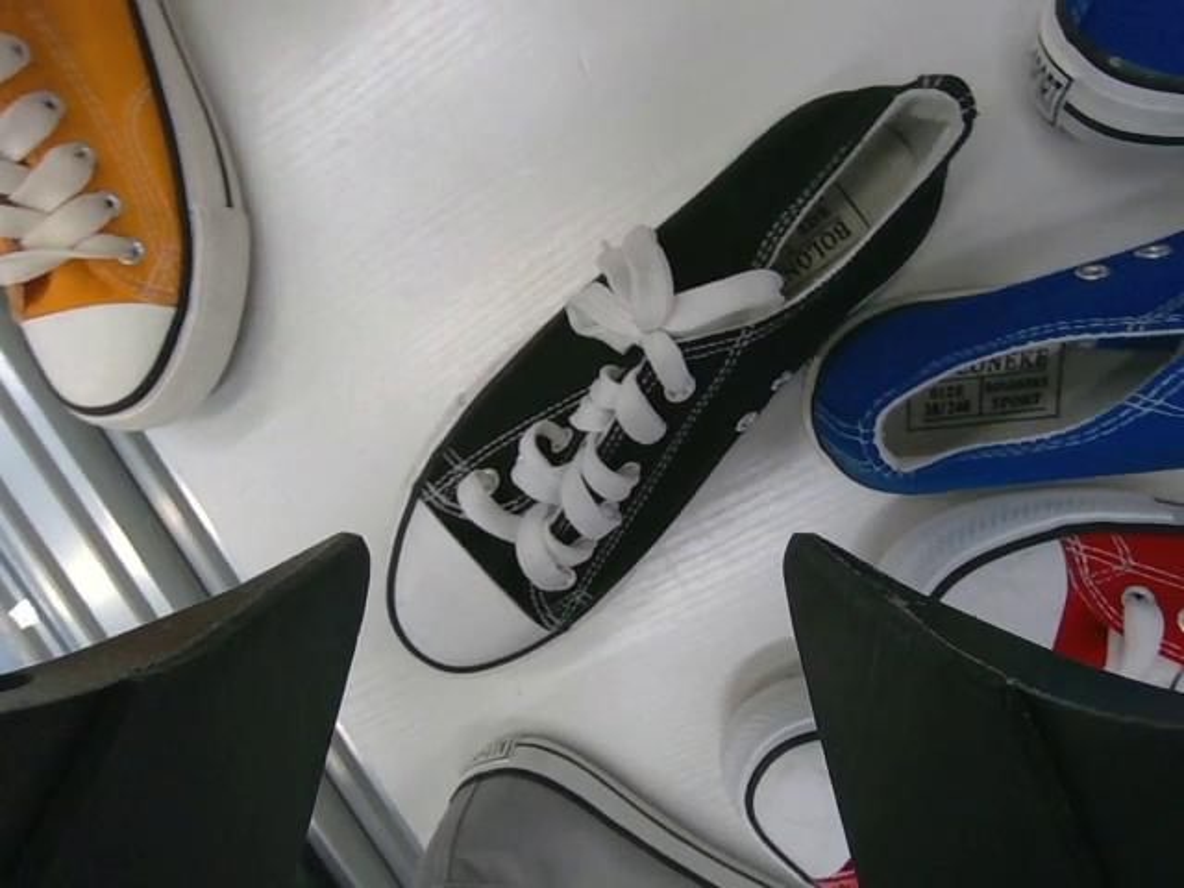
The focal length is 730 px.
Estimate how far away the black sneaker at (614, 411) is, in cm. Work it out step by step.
Physical span ≈ 24.1 cm
Endpoints: (399, 633), (941, 76)
Span in the image = √((941 − 399)² + (633 − 76)²) = 777 px
Depth = focal length × physical span ÷ span in the image = 730 × 24.1 ÷ 777 = 22.6 cm
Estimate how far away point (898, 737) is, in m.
0.096
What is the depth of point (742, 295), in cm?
19.0
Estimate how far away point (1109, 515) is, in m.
0.230
